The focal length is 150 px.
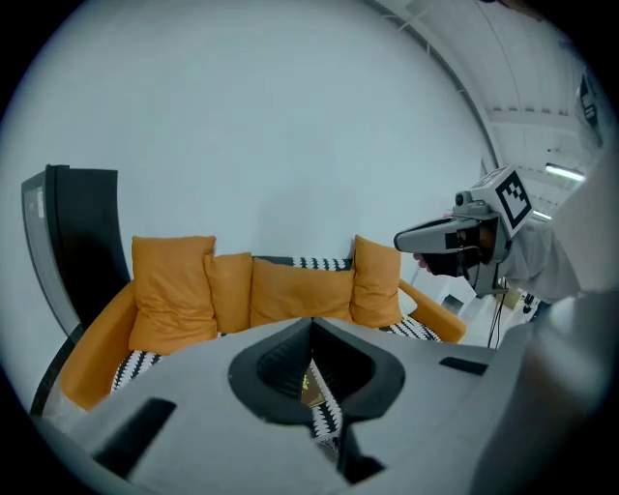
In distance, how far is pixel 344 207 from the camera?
77.6cm

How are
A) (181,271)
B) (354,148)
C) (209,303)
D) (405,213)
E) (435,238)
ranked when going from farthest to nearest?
(405,213) → (354,148) → (209,303) → (181,271) → (435,238)

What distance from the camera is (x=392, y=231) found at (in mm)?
935

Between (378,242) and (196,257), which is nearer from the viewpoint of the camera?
(196,257)

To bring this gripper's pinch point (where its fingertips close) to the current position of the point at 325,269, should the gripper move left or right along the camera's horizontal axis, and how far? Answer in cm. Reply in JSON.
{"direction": "right", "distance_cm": 7.4}

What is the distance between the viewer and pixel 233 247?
0.669 meters

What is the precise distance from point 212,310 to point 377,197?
1.038 m

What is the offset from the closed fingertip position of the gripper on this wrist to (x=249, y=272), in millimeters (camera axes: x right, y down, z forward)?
(-264, 55, 468)

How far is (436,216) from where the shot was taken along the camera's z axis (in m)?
1.045

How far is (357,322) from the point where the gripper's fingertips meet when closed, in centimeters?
74.8

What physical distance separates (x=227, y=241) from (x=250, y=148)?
1.451 feet

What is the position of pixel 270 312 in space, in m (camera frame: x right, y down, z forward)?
(-0.161, 0.267, 0.545)

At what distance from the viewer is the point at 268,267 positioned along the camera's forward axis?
1.988 ft

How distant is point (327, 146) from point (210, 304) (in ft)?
2.932

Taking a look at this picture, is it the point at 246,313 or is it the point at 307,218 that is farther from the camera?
the point at 307,218

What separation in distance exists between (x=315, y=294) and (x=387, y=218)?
67.8 cm

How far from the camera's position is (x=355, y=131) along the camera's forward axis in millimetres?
641

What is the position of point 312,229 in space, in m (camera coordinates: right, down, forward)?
(0.013, -0.089, 0.767)

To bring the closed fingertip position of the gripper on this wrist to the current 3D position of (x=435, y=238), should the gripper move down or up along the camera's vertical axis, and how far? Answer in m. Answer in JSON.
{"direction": "up", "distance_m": 0.063}

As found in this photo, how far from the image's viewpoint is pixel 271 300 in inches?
21.98

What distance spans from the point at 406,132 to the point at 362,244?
2.692 ft

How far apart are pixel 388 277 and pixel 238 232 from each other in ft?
2.789

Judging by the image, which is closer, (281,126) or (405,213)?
(281,126)

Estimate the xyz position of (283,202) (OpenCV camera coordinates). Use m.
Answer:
(-0.127, -0.210, 0.675)

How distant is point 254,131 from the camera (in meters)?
0.523

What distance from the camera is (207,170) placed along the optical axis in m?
0.516

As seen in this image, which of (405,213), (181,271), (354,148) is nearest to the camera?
(181,271)
